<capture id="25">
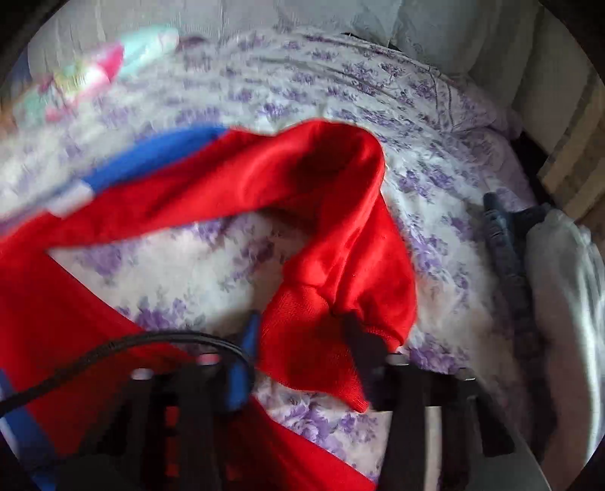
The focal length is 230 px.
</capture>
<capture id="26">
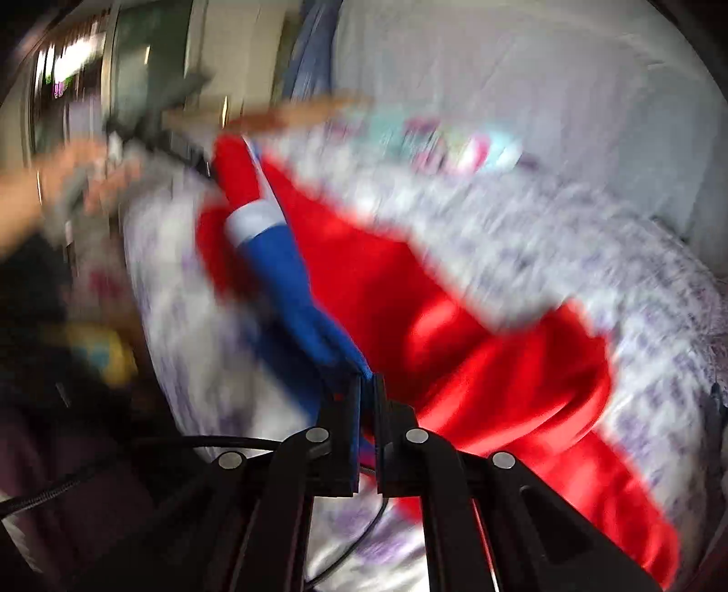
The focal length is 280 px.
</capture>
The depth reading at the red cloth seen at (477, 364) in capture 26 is 17.3 centimeters.
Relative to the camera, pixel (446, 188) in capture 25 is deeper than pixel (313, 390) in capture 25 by 15.1 centimeters.
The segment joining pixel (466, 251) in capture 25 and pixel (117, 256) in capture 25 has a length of 27.8 centimeters.
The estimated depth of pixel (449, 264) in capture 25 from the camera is 16.6 centimeters.
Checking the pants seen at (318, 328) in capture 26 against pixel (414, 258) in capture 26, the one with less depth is the pants seen at (318, 328) in capture 26.
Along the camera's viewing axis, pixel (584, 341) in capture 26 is 18.0 centimeters out.
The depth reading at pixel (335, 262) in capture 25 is 11.1 centimeters.
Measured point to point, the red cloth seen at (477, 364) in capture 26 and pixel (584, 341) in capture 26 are 10.9 centimeters apart.
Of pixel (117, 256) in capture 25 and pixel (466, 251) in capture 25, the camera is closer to pixel (117, 256) in capture 25.
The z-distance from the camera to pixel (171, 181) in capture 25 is 12.9 centimeters.
